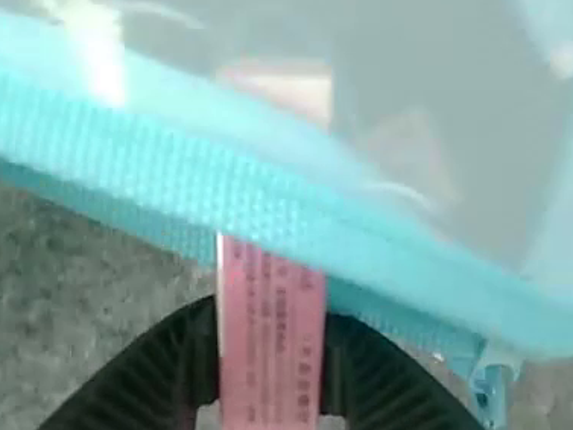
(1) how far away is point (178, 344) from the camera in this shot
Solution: About 11.7 cm.
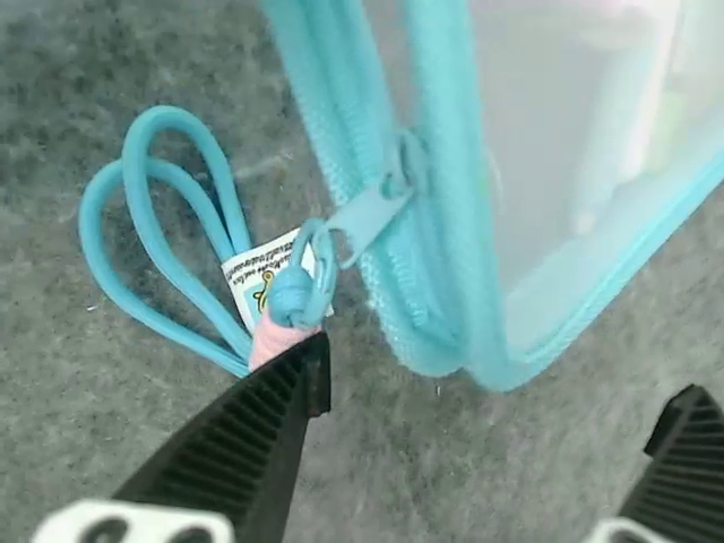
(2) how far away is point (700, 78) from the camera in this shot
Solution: About 20.4 cm.
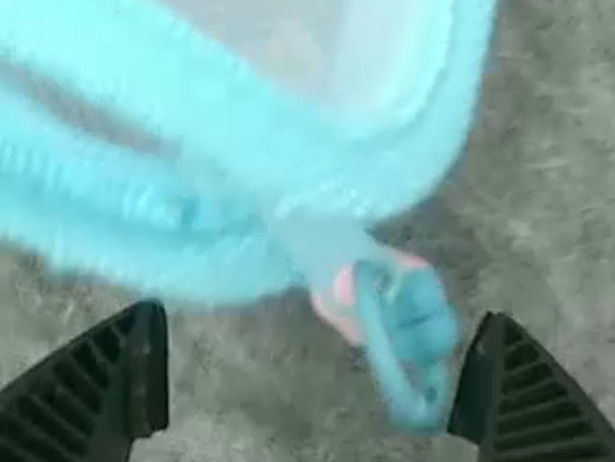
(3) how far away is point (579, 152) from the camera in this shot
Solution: About 18.8 cm.
